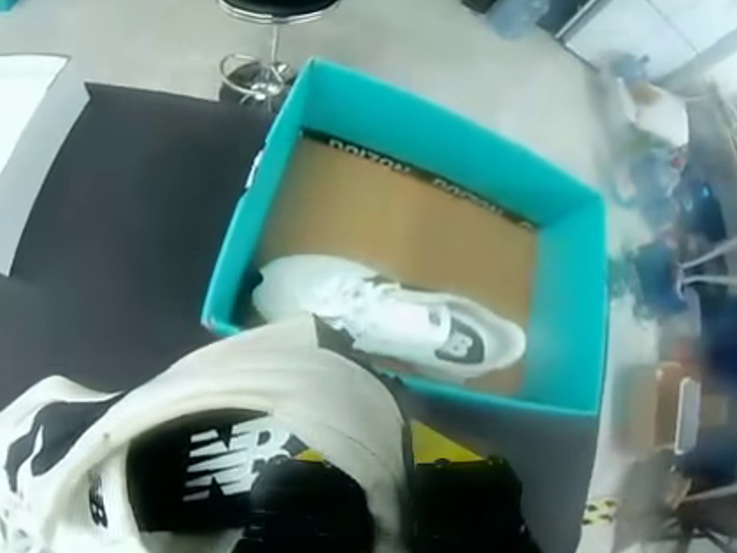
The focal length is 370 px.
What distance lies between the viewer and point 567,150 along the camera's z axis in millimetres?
1785

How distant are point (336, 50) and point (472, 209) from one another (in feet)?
4.548

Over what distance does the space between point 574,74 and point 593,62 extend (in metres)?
0.367

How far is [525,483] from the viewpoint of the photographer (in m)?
0.457

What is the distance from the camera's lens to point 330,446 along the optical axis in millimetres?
88

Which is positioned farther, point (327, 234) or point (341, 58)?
point (341, 58)

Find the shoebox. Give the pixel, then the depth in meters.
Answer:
[578,301], 0.421 meters

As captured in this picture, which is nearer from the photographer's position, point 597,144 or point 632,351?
point 632,351

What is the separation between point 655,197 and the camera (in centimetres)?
165.6

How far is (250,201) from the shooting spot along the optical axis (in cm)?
31.2

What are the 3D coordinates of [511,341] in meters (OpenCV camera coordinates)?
(0.154, 0.070, 0.376)

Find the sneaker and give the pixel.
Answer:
(193,460)

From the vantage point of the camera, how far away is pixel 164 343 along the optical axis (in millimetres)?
380

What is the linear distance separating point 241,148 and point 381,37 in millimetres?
1537

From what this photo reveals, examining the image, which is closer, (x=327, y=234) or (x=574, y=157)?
(x=327, y=234)

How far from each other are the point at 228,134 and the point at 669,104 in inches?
107.73

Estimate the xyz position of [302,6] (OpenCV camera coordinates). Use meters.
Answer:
(-0.194, -0.741, 0.811)

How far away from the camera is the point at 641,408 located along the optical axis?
4.508 ft

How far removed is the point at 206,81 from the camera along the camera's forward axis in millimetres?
1287
